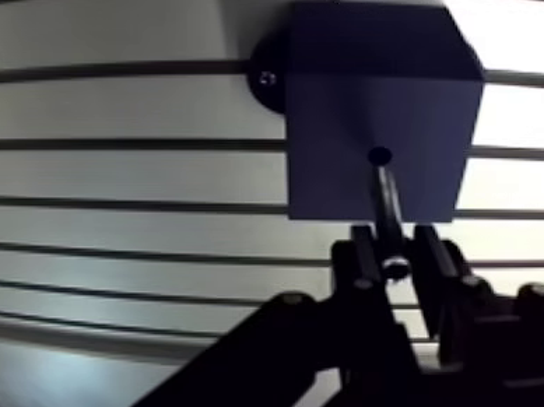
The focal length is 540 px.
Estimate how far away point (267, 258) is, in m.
0.368
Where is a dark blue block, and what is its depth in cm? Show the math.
Position in the image: (383, 79)
Edge pixels: (285, 110), (475, 114)
Span in pixels = sqrt((475 - 285)^2 + (114 - 110)^2) = 190 px
Actual span ≈ 7.3 cm
Distance from the camera = focal length * actual span / span in pixels = 540 * 7.3 / 190 = 20.7 cm
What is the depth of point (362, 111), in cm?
19.8
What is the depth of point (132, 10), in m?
0.244
